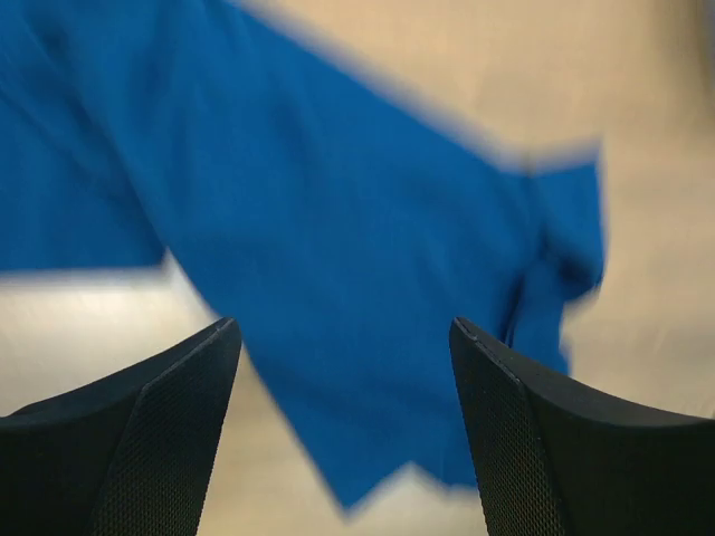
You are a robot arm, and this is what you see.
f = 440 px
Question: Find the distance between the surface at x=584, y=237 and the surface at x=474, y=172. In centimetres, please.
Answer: 11.4 cm

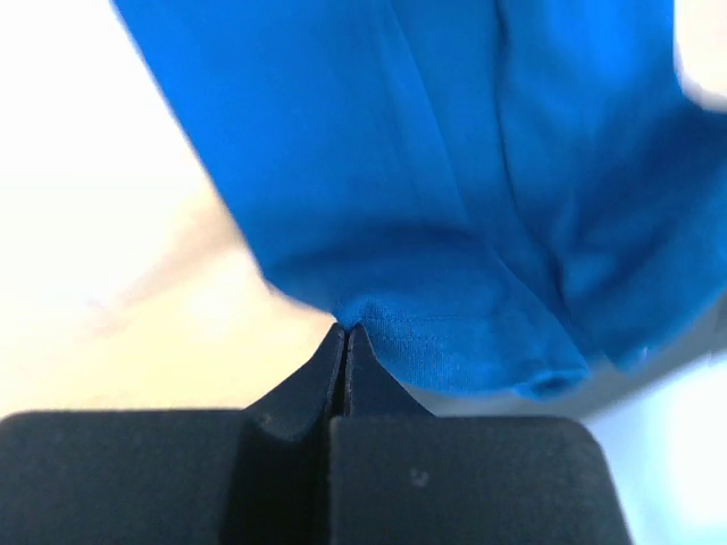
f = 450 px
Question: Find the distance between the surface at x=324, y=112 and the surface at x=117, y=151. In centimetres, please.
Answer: 8.3 cm

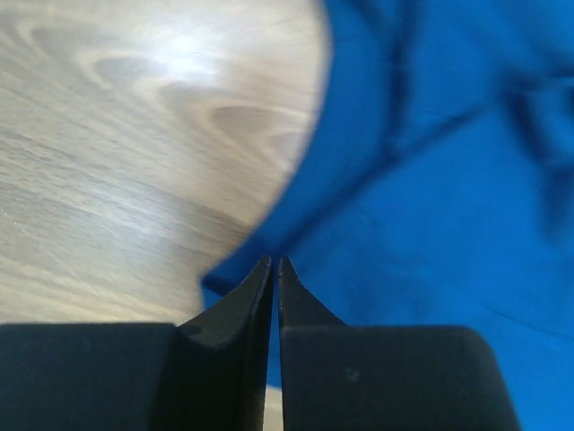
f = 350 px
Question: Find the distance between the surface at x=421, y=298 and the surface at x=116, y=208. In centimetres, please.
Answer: 15.3 cm

